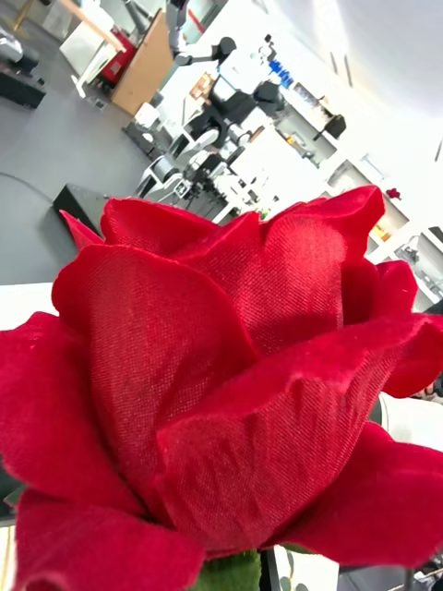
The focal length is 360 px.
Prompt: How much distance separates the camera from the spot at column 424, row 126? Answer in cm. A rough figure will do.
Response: 412cm

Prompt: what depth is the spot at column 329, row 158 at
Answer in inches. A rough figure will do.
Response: 194in

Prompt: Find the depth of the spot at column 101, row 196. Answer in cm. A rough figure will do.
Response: 249cm

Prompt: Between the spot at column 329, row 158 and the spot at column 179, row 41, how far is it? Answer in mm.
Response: 3526mm

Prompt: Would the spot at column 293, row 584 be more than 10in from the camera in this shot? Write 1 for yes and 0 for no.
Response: 1

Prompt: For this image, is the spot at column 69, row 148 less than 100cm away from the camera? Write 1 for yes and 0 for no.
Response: 0

